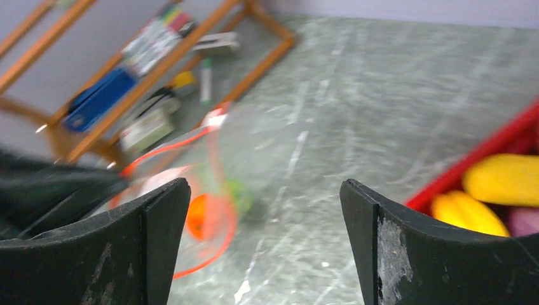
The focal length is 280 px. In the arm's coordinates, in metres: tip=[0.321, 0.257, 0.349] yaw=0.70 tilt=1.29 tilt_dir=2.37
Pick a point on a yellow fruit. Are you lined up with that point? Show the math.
Yellow fruit: at (500, 180)
Where the gripper would land if lowered straight down: (344, 240)
Gap right in the image ~ 0.202 m
Gap up in the image ~ 0.055 m
Image right, in the arm's axes = (cos(yaw), sin(yaw)) = (cos(0.70), sin(0.70)) = (0.765, 0.644)
Image up, in the arm's axes = (-sin(yaw), cos(yaw)) = (-0.644, 0.765)
Move = gap right * image right + gap up * image up = 0.202 * (0.765, 0.644) + 0.055 * (-0.644, 0.765) = (0.119, 0.172) m
Target = tip + move = (0.321, 0.257) + (0.119, 0.172) = (0.440, 0.429) m
Distance to move = sqrt(0.119**2 + 0.172**2) = 0.209 m
Lined up (within 0.02 m)? 0.209 >= 0.02, so no
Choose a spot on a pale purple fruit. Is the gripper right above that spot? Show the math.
Pale purple fruit: at (522, 222)
Where the gripper would land if lowered straight down: (344, 240)
Gap right in the image ~ 0.215 m
Gap up in the image ~ 0.007 m
Image right, in the arm's axes = (cos(yaw), sin(yaw)) = (cos(0.70), sin(0.70)) = (0.765, 0.644)
Image up, in the arm's axes = (-sin(yaw), cos(yaw)) = (-0.644, 0.765)
Move = gap right * image right + gap up * image up = 0.215 * (0.765, 0.644) + 0.007 * (-0.644, 0.765) = (0.160, 0.144) m
Target = tip + move = (0.321, 0.257) + (0.160, 0.144) = (0.481, 0.401) m
Distance to move = sqrt(0.160**2 + 0.144**2) = 0.215 m
Lined up (within 0.02 m)? 0.215 >= 0.02, so no
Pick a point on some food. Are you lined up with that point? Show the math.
Food: at (457, 210)
Where the gripper would land if lowered straight down: (344, 240)
Gap right in the image ~ 0.154 m
Gap up in the image ~ 0.027 m
Image right, in the arm's axes = (cos(yaw), sin(yaw)) = (cos(0.70), sin(0.70)) = (0.765, 0.644)
Image up, in the arm's axes = (-sin(yaw), cos(yaw)) = (-0.644, 0.765)
Move = gap right * image right + gap up * image up = 0.154 * (0.765, 0.644) + 0.027 * (-0.644, 0.765) = (0.100, 0.120) m
Target = tip + move = (0.321, 0.257) + (0.100, 0.120) = (0.421, 0.377) m
Distance to move = sqrt(0.100**2 + 0.120**2) = 0.156 m
Lined up (within 0.02 m)? 0.156 >= 0.02, so no
